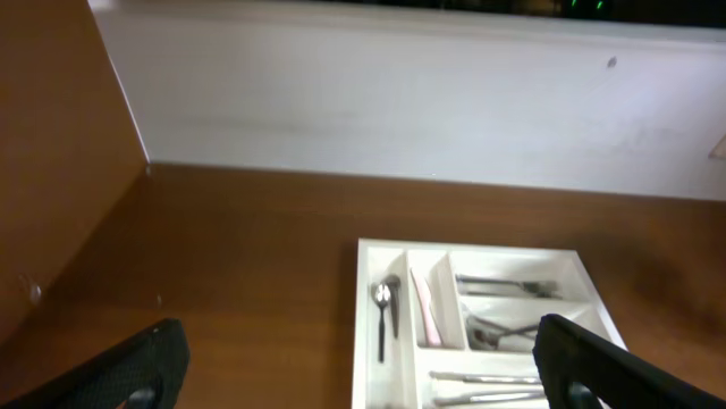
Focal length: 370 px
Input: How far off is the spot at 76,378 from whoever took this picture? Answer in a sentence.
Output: The camera is 6.3 centimetres from the spot at 76,378.
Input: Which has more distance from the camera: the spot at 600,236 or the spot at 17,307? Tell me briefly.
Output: The spot at 600,236, by depth.
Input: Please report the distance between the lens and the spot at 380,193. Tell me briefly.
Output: Close to 89.8 centimetres.
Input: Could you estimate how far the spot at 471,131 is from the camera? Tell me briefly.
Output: Roughly 85.7 centimetres from the viewpoint.
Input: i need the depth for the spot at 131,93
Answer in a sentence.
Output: It's 82.0 centimetres away.
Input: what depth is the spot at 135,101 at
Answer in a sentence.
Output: It's roughly 83.2 centimetres from the lens.
